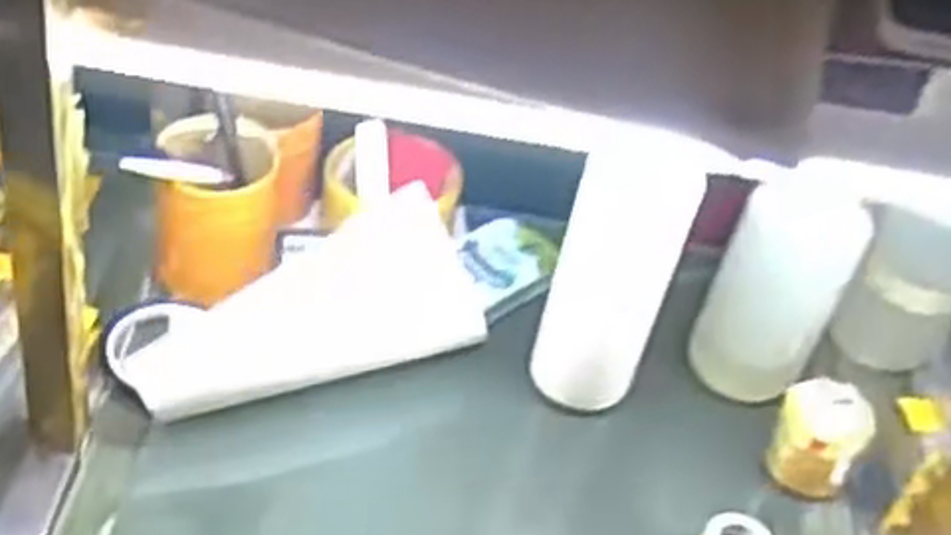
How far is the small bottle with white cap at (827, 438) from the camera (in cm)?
80.0
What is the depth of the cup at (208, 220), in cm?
86.3
